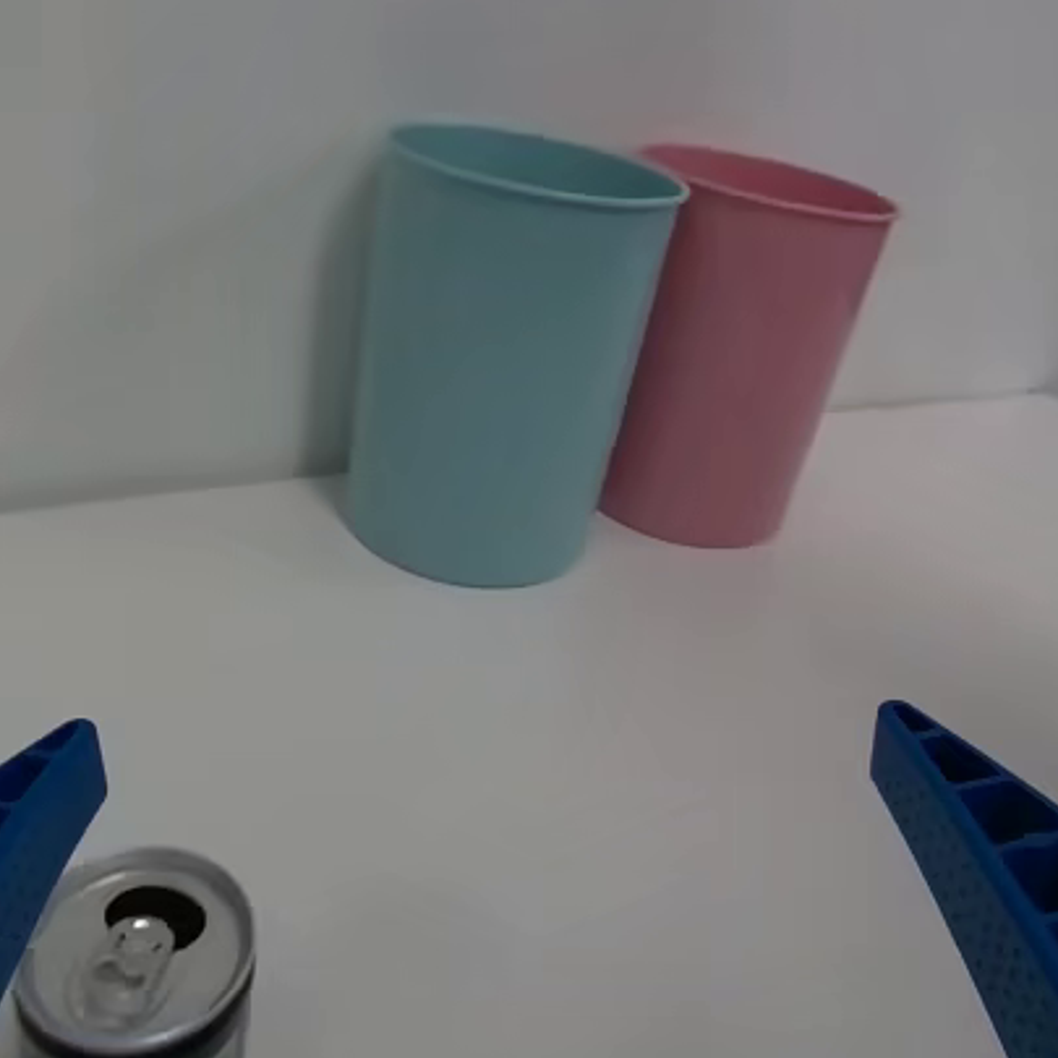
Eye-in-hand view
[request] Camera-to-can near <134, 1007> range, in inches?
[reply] 8.6
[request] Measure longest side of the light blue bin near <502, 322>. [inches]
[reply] 10.4
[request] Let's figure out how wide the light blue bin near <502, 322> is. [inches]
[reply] 5.8
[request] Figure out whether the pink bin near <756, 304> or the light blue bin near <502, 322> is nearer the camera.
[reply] light blue bin
